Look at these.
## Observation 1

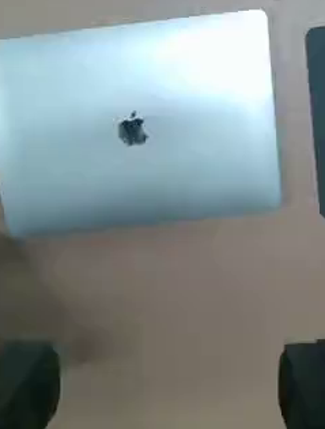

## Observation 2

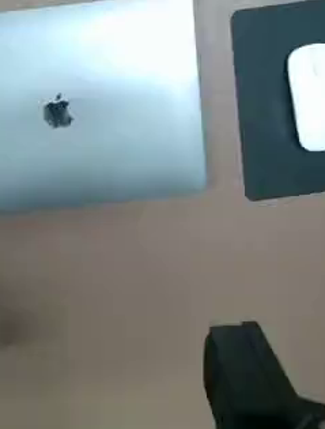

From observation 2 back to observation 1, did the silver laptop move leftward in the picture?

no

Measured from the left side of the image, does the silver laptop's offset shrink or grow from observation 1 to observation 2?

shrink

